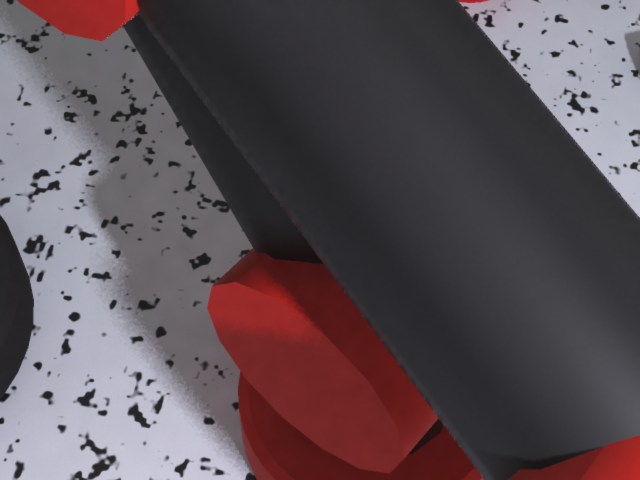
Q: Depth reading at the point at (216, 272)? (Unit: meters) Digits only.
A: 0.493
Q: Tell me the distance from the viewpoint to the point at (615, 176). (Unit: meters) Digits only.
A: 0.528
Q: What distance separates the point at (65, 76) from the camera? (Unit: meters) Digits only.
A: 0.559
Q: Compute the depth of the point at (261, 39) in camera coordinates. (Unit: meters) Digits only.
A: 0.234
Q: is the point at (86, 101) behind the point at (345, 37) depth-wise
A: Yes.
Q: What's the camera depth reading for the point at (397, 431)? (Unit: meters) Digits only.
A: 0.317
Q: If I drew a straight line from the point at (86, 101) to the point at (65, 76), how long would it be? (Unit: meters) Digits only.
A: 0.022
Q: If you stretched a string from the point at (345, 37) straight to the point at (397, 431), how long would it be? (Unit: meters) Digits only.
A: 0.135
